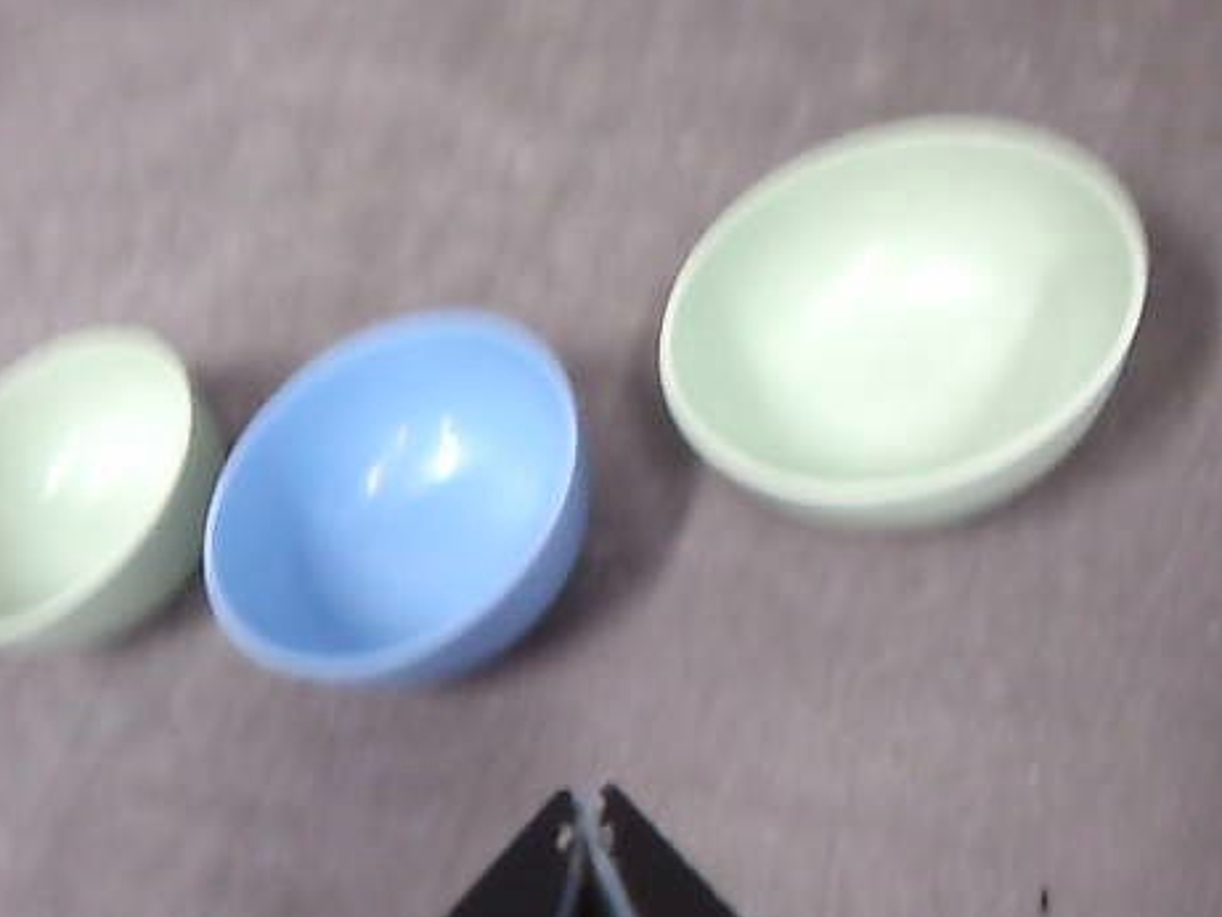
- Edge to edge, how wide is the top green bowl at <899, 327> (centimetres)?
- 13.1 centimetres
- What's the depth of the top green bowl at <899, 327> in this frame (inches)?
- 15.8 inches
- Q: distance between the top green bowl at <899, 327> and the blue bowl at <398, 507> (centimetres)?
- 19.1 centimetres
